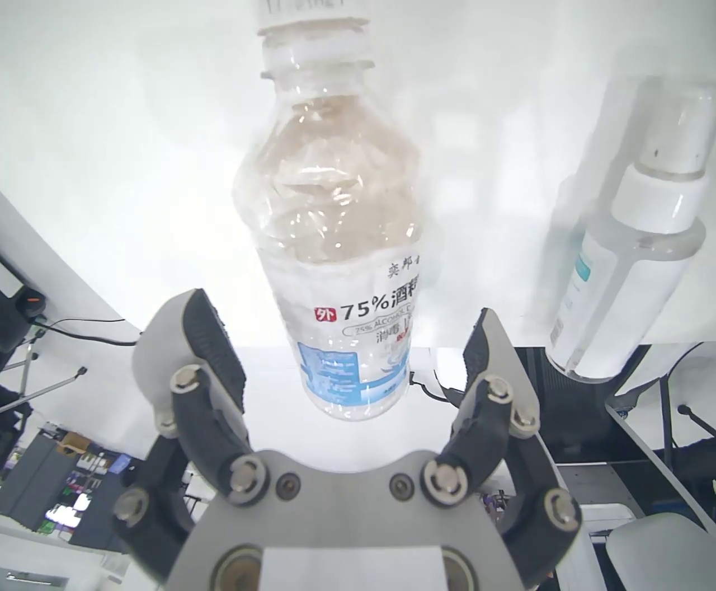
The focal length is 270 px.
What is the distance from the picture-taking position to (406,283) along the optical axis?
0.098 meters

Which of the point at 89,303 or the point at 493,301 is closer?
the point at 493,301

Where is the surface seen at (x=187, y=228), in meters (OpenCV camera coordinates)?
(-0.095, -0.041, 0.155)

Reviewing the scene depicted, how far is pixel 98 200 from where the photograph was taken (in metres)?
0.148

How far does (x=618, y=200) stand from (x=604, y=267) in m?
0.027

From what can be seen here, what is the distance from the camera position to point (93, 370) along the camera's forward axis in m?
1.800

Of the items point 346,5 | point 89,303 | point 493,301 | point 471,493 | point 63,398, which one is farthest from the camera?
point 63,398

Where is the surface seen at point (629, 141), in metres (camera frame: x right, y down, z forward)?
(0.114, -0.063, 0.096)

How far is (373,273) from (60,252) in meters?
0.241

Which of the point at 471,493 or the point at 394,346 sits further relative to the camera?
the point at 394,346

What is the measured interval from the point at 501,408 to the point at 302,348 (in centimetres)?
7.7

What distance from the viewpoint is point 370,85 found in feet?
0.324

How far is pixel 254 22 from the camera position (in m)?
0.088

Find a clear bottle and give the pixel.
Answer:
(340, 268)

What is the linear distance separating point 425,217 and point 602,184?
0.077 meters

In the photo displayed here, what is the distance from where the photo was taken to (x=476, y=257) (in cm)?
14.5

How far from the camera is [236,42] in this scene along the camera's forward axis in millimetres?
93

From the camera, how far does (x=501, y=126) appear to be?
101mm
